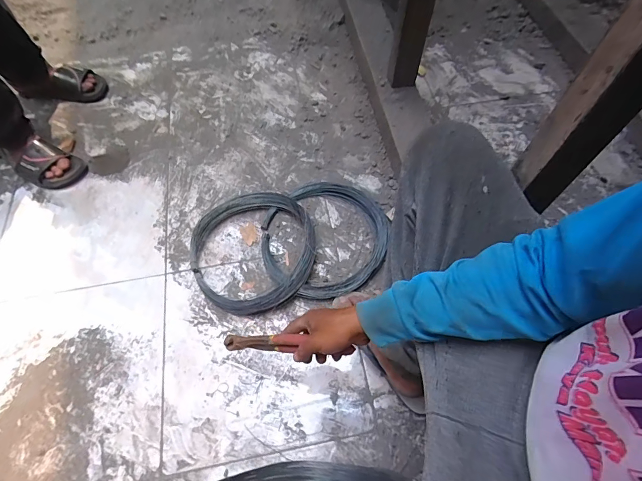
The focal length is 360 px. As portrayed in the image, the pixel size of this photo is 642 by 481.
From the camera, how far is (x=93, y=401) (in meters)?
0.690

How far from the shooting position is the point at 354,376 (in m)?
0.712

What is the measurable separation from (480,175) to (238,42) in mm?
1012

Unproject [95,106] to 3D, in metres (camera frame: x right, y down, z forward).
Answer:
(-0.648, -0.386, 1.034)

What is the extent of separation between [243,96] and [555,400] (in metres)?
1.028

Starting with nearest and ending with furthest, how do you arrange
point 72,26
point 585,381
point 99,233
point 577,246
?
point 585,381 → point 577,246 → point 99,233 → point 72,26

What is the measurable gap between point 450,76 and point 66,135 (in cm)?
112.9

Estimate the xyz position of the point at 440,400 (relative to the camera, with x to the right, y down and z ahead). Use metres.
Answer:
(0.138, 0.184, 0.414)

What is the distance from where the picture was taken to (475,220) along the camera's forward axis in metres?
0.447

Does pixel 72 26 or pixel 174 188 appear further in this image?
pixel 72 26

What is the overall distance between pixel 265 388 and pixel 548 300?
0.529m

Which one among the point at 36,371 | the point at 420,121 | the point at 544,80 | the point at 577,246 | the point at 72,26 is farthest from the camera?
the point at 72,26

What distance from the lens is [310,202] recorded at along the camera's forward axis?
90.0 cm

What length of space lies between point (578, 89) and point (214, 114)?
894 mm

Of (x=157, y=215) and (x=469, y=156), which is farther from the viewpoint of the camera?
(x=157, y=215)

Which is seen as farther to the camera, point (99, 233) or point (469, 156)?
point (99, 233)

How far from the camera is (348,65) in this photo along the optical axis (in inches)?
43.84

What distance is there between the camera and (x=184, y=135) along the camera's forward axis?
0.992 m

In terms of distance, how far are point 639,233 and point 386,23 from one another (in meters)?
1.030

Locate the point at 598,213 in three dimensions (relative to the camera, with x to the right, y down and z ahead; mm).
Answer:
(253, -25, 328)

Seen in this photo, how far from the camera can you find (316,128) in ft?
3.315

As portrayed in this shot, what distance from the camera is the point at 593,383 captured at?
11.33 inches

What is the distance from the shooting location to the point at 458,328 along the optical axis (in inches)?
16.41
